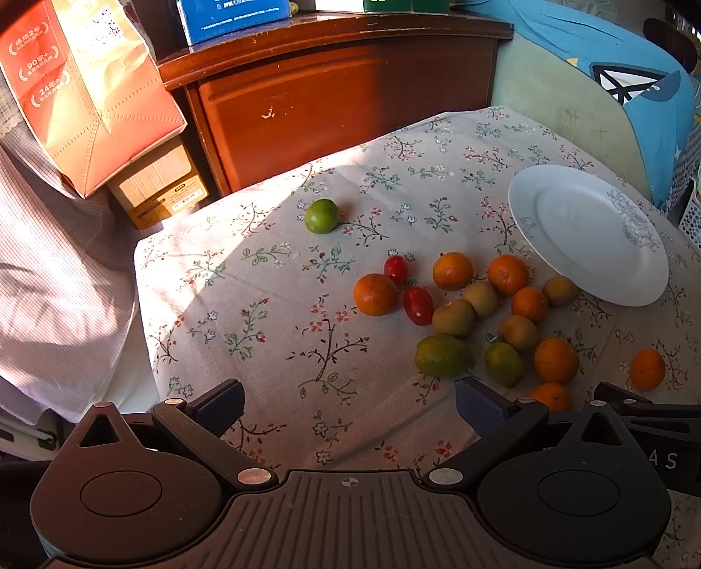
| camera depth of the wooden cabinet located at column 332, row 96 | 32 cm |
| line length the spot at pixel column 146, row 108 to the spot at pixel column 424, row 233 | 34 cm |
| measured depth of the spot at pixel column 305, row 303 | 25 cm |
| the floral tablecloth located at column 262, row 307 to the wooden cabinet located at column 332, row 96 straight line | 26 cm |
